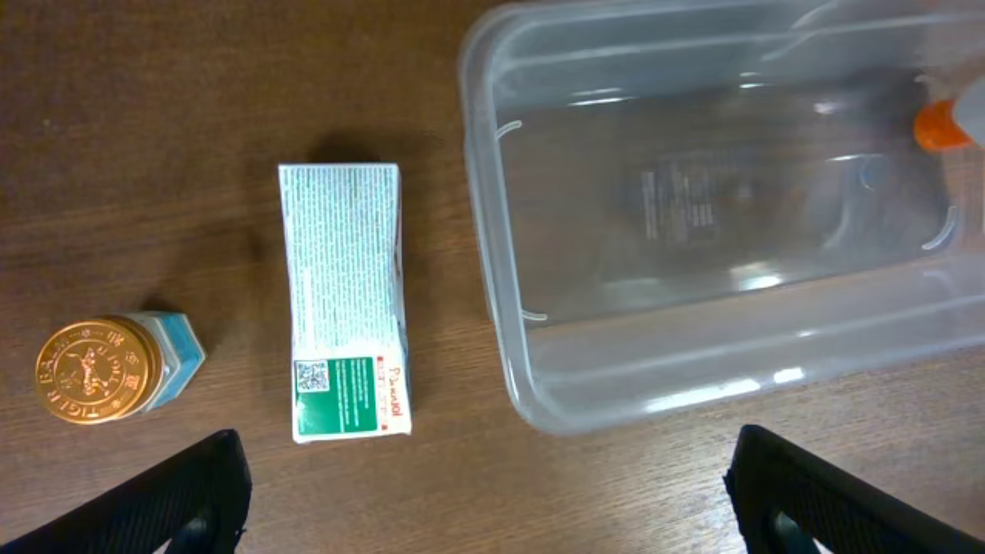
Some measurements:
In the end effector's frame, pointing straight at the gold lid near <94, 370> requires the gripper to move down.
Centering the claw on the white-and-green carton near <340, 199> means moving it 6.5 centimeters to the left and 0.8 centimeters up.
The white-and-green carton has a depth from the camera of 21.4 centimeters.
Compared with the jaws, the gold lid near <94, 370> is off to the left.
